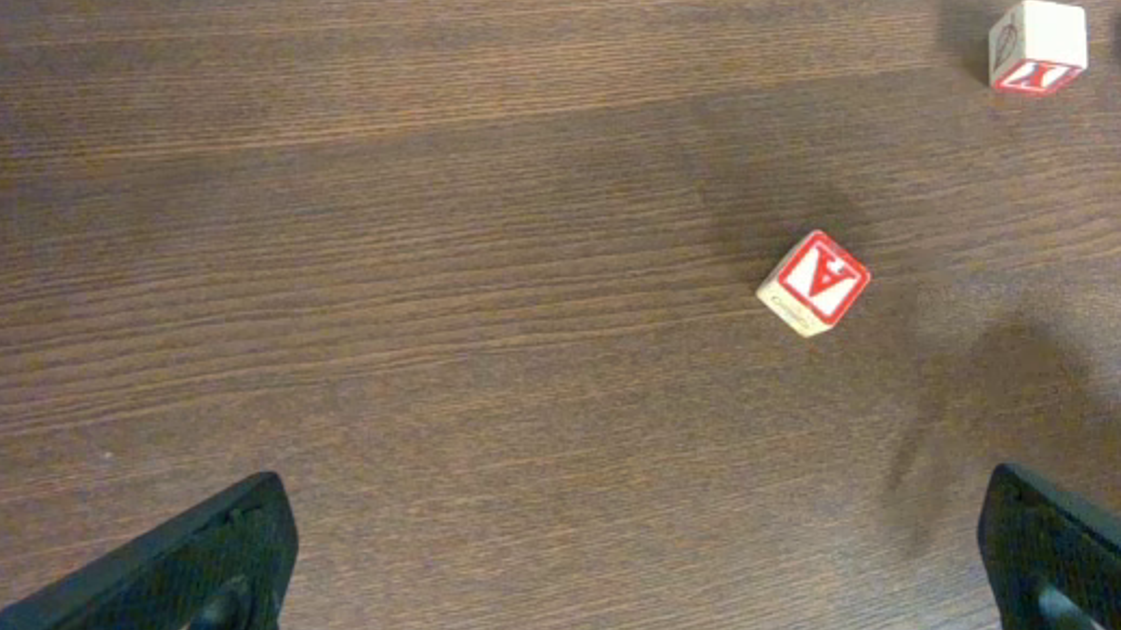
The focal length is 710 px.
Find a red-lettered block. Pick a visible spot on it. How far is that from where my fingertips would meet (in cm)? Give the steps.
Where the fingertips would meet: at (635, 508), depth ≈ 9.5 cm
Red-lettered block: at (810, 289), depth ≈ 27.9 cm
Forward = object depth - fingertip depth = 27.9 - 9.5 = 18.4 cm
Right of the fingertips ≈ 6.8 cm
Down from the fingertips ≈ -2.2 cm
Total distance = sqrt(forward^2 + right^2 + down^2) = sqrt(18.4^2 + 6.8^2 + (-2.2)^2) = 19.7 cm
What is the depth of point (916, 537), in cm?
29.0
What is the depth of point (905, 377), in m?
0.31
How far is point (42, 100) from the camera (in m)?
0.30
